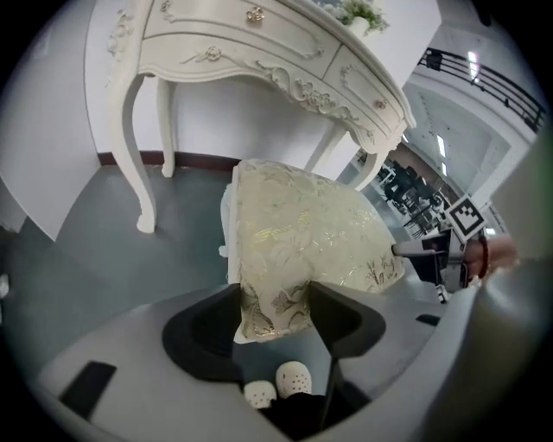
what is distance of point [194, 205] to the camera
That's 54.7 centimeters.
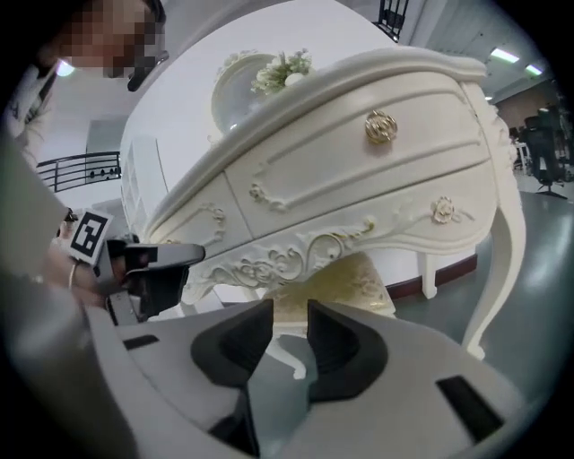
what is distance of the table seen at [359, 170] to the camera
That's 13.4 centimeters.
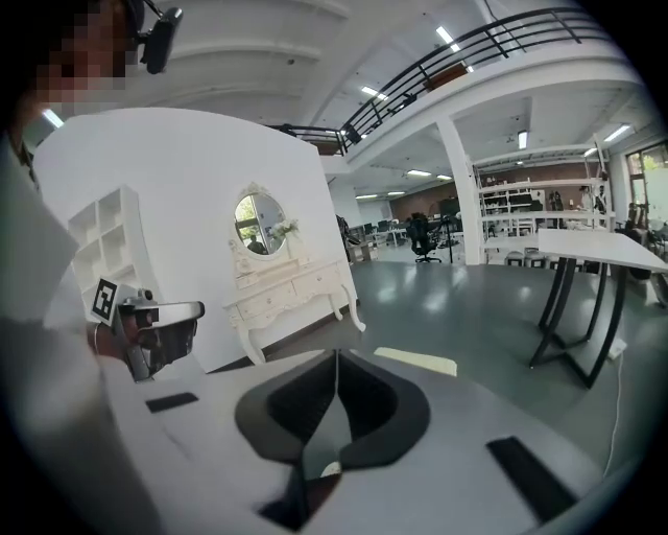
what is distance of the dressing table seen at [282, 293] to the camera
That's 103.9 centimeters.
